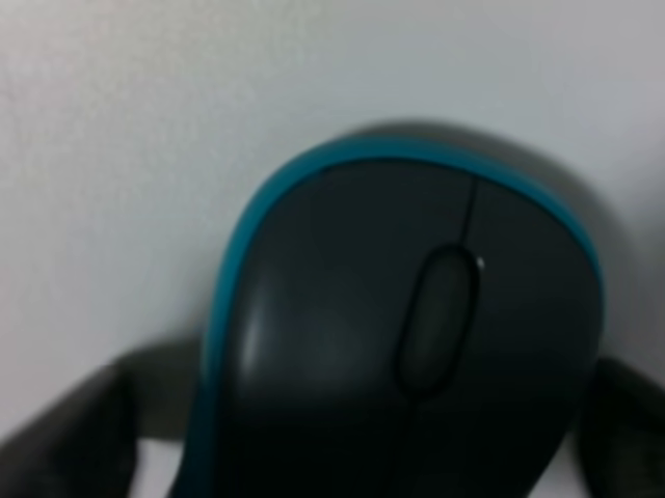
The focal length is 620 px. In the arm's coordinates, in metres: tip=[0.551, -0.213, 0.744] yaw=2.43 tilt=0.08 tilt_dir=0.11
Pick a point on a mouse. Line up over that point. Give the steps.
Mouse: pixel (405, 327)
Going straight down, the gripper lands at: (354, 413)
Gap right in the image ≈ 0.008 m
Gap up in the image ≈ 0.027 m
Image right, in the arm's axes = (cos(yaw), sin(yaw)) = (cos(2.43), sin(2.43)) = (-0.757, 0.653)
Image up, in the arm's axes = (-sin(yaw), cos(yaw)) = (-0.653, -0.757)
Move = gap right × image right + gap up × image up = 0.008 × (-0.757, 0.653) + 0.027 × (-0.653, -0.757) = (-0.024, -0.015) m
New position = tip + move = (0.551, -0.213) + (-0.024, -0.015) = (0.527, -0.228) m
Distance to move = √((-0.024)² + (-0.015)²) = 0.028 m
Lined up already (within 0.02 m)? 0.028 ≥ 0.02, so no
